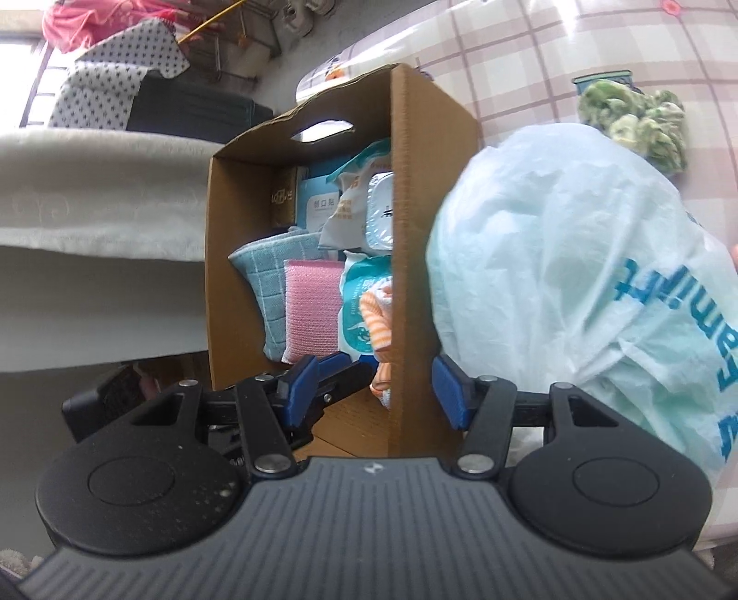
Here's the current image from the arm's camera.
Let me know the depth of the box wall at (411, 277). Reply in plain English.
The estimated depth of the box wall at (411, 277) from the camera is 196 mm.

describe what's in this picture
A black gripper with blue pads is over an open cardboard box of packets and cloths, next to a full pale plastic bag on a checked tablecloth.

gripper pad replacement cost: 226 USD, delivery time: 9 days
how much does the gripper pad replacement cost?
The gripper pad replacement costs 226 USD.

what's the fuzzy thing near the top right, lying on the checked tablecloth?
a green scrunchie

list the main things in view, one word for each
Box, bag, sponge, cloth, gripper

